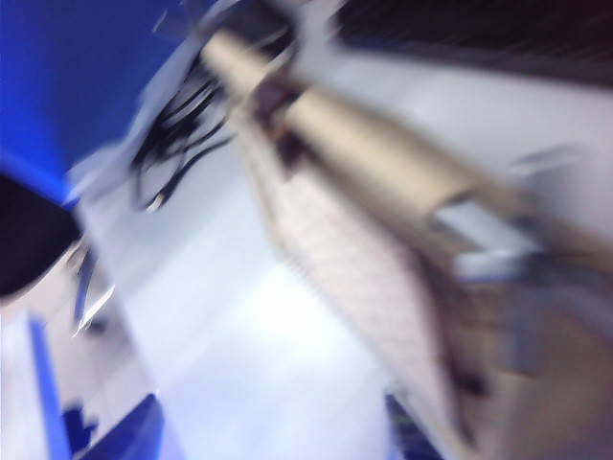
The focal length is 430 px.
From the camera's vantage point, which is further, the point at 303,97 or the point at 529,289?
the point at 303,97

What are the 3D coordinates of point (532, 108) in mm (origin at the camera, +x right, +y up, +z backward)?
(134, 73, -266)

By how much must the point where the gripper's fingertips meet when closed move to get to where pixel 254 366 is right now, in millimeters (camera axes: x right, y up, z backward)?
(-29, -53, -190)

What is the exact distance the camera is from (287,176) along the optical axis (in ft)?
0.59

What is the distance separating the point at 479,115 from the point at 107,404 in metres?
1.58

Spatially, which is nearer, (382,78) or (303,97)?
(303,97)

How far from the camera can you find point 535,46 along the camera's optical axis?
0.838 feet

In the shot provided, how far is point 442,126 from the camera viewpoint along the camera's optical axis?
29.8cm

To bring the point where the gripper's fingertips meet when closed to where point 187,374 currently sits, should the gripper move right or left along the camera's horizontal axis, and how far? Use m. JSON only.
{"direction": "left", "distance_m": 0.081}

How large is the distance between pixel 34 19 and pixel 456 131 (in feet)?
1.50

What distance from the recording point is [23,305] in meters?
2.19

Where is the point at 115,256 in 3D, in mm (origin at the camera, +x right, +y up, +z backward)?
(-204, -29, -454)

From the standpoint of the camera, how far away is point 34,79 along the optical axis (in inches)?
19.38

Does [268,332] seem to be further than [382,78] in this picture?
No

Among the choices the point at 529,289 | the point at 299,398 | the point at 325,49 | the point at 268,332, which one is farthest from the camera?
the point at 325,49

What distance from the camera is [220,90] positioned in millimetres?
498

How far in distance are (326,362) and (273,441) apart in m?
0.05

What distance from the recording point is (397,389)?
8.97 inches

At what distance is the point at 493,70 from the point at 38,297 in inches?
94.07

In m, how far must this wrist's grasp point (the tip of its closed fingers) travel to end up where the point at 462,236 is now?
0.05

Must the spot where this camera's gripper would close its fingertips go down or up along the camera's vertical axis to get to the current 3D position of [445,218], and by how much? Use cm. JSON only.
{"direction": "up", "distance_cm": 3.9}

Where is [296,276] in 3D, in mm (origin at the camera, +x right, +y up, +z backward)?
(-11, -34, -305)

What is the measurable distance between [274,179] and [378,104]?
17.4 cm

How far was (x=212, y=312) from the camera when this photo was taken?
33.3cm

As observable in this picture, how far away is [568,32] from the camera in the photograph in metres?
0.24

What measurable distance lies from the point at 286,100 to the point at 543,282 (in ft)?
0.32

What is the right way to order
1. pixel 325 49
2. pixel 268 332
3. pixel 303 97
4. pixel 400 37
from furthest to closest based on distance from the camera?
pixel 325 49 → pixel 400 37 → pixel 268 332 → pixel 303 97
